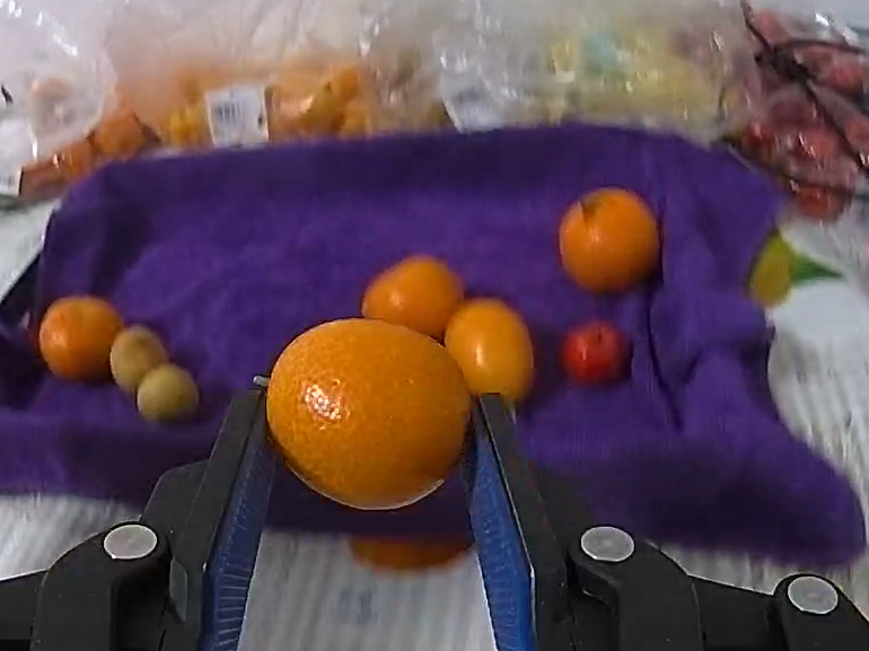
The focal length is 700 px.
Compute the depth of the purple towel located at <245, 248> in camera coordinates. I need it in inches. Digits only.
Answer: 14.7
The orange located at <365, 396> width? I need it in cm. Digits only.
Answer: 3.2
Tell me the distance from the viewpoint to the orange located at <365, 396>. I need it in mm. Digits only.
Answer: 103
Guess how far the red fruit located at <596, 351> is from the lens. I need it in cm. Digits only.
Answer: 24.4
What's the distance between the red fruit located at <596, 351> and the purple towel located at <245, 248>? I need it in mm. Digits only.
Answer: 201
